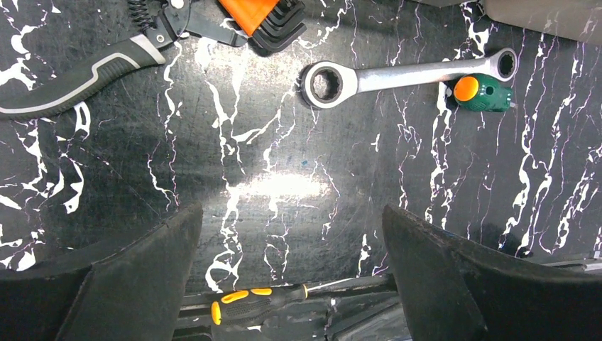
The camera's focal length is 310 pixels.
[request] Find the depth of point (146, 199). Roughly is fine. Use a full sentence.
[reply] The camera sees point (146, 199) at a depth of 8 inches.
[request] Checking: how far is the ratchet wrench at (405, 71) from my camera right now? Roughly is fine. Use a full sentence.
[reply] Looking through the camera, the ratchet wrench at (405, 71) is about 11 inches away.
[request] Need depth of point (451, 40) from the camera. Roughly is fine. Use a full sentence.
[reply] The distance from the camera to point (451, 40) is 11 inches.
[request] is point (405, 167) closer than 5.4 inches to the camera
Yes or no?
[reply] no
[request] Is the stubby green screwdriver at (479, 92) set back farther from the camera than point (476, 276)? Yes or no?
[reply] yes
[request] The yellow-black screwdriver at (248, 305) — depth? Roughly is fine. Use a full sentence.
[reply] From the look of it, the yellow-black screwdriver at (248, 305) is 10 inches from the camera.
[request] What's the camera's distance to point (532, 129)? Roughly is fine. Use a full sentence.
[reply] From the viewpoint of this photo, point (532, 129) is 14 inches away.
